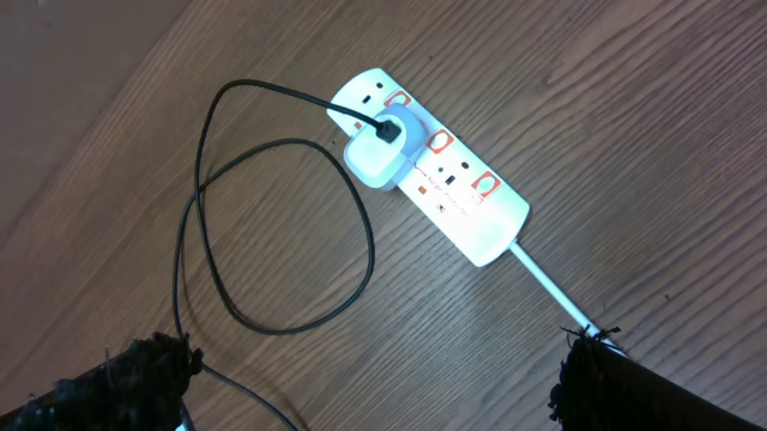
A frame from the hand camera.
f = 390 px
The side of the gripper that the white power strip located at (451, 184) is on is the right.
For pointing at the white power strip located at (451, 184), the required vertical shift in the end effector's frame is down.
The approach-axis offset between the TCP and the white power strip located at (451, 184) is 231 millimetres.
